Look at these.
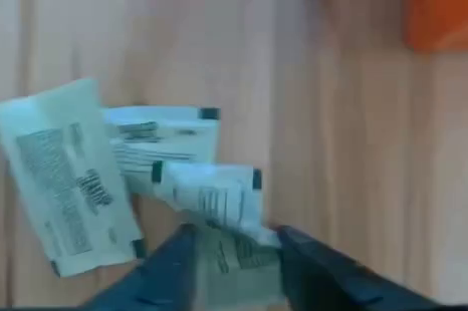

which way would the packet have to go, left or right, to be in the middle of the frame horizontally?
Right.

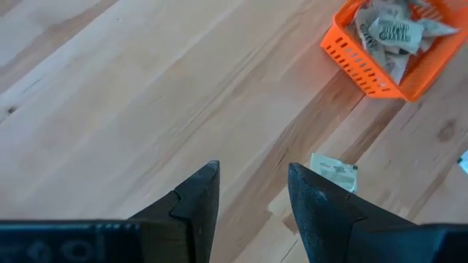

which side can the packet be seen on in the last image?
Right.

